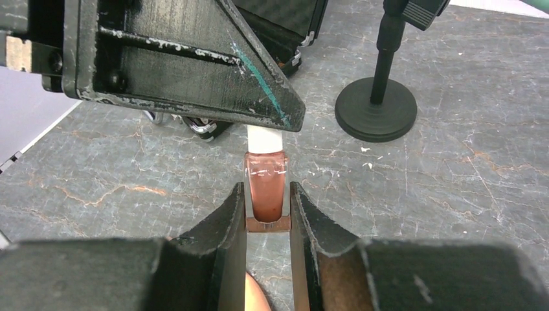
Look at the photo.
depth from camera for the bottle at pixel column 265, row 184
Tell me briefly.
I'd estimate 4.7 in.
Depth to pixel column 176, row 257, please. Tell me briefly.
Estimated at 1.6 in.
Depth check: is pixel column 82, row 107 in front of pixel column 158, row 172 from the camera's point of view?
No.
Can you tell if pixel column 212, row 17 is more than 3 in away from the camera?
Yes.
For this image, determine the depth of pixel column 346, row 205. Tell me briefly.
13.2 in from the camera.
